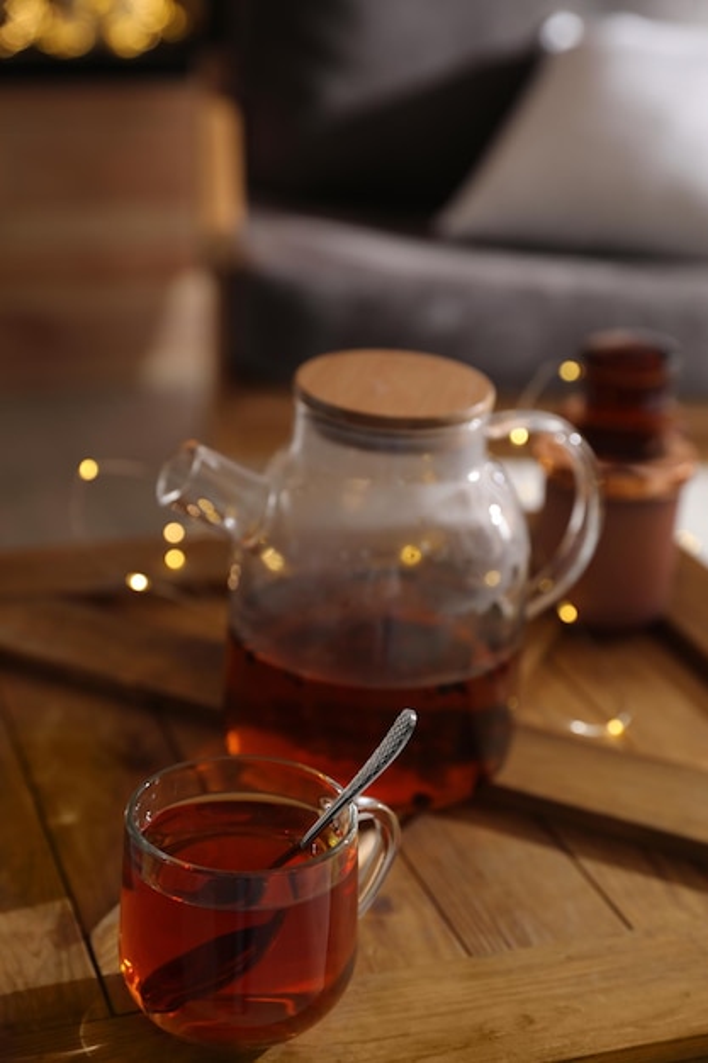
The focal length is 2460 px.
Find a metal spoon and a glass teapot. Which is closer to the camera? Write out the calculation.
Metal spoon: pixel (260, 936), depth ≈ 71.8 cm
Glass teapot: pixel (382, 571), depth ≈ 88.2 cm
Compare the depths: 71.8 < 88.2
Closer: metal spoon
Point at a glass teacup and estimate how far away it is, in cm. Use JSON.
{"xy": [243, 904], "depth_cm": 71.4}
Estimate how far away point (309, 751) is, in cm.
86.3
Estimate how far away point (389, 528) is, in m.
0.876
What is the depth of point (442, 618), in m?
0.882
